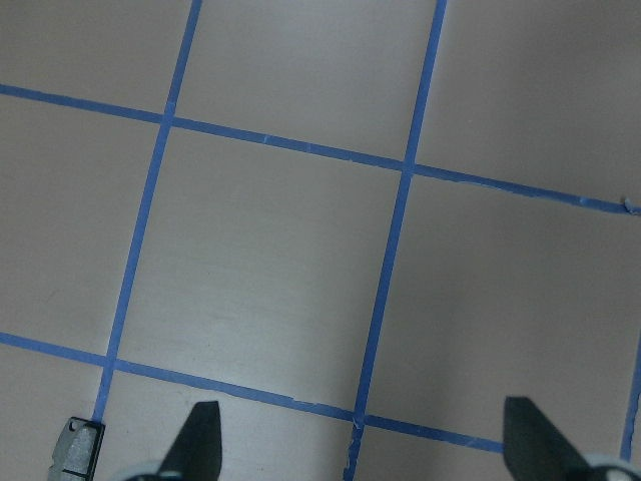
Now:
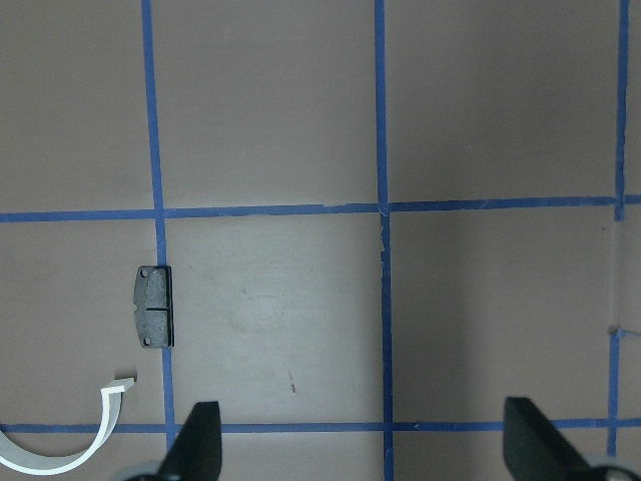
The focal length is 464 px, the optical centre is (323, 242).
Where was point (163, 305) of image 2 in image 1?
[83, 470]
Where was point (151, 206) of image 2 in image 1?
[104, 353]
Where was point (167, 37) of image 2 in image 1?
[172, 181]
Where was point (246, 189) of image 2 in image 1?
[212, 360]
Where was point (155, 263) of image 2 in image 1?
[90, 417]
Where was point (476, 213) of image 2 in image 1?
[458, 450]
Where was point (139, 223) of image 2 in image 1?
[85, 368]
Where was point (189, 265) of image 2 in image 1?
[126, 429]
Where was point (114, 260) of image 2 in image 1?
[45, 402]
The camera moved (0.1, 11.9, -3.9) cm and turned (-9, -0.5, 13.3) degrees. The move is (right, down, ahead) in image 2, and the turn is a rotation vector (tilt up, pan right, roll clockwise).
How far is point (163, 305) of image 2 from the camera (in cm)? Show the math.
Same point in image 1: (83, 470)
Lens distortion: small
Without the rotation = (83, 470) rotated by (9, 0.5, -13.3) degrees = (151, 429)
Disparity in y = 429 − 305 = 124 px
Pixels from centre = 429 − 242 = 187 px
Depth = (focal length × move down − pixels from centre × move ahead) ÷ disparity = (464 × 11.9 − 187 × (-3.9)) ÷ 124 = (5521.6 − (-729.3)) ÷ 124 = 6250.9 ÷ 124 = 50.4 cm
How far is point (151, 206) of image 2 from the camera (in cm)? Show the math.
Same point in image 1: (104, 353)
Lens distortion: small
Without the rotation = (104, 353) rotated by (9, 0.5, -13.3) degrees = (138, 323)
Disparity in y = 323 − 206 = 117 px
Pixels from centre = 323 − 242 = 81 px
Depth = (focal length × move down − pixels from centre × move ahead) ÷ disparity = (464 × 11.9 − 81 × (-3.9)) ÷ 117 = (5521.6 − (-315.9)) ÷ 117 = 5837.5 ÷ 117 = 49.9 cm
